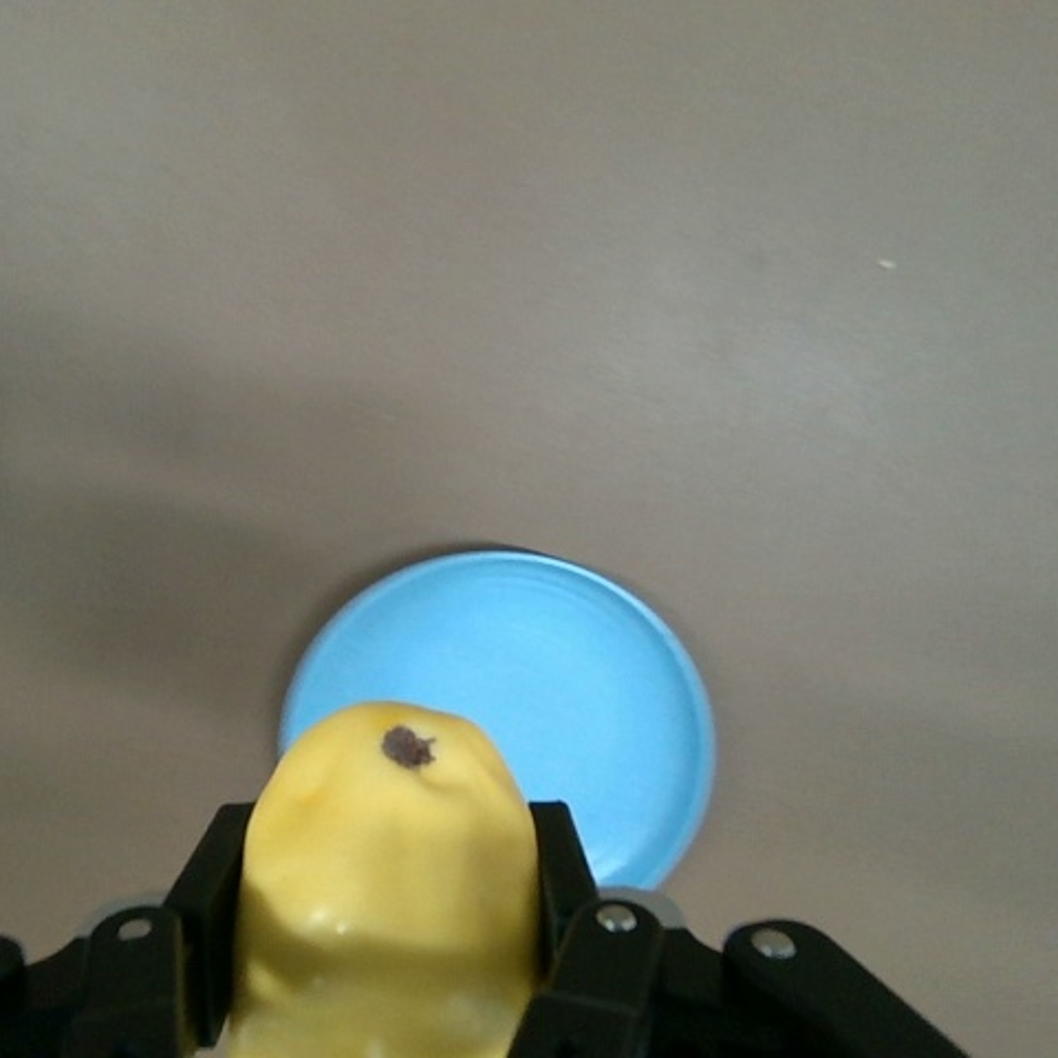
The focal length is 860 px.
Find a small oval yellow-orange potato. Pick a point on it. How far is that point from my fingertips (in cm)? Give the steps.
Where the fingertips would meet: at (394, 843), depth: about 16.4 cm
Small oval yellow-orange potato: at (378, 876), depth: about 12.3 cm
Forward = object depth - fingertip depth = 12.3 - 16.4 = -4.1 cm
Right of the fingertips: about 0.0 cm
Down from the fingertips: about -1.0 cm
Total distance = sqrt(forward^2 + right^2 + down^2) = sqrt((-4.1)^2 + 0.0^2 + (-1.0)^2) = 4.2 cm
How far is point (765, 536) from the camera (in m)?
0.394
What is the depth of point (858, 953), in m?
0.433
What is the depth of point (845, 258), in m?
0.370
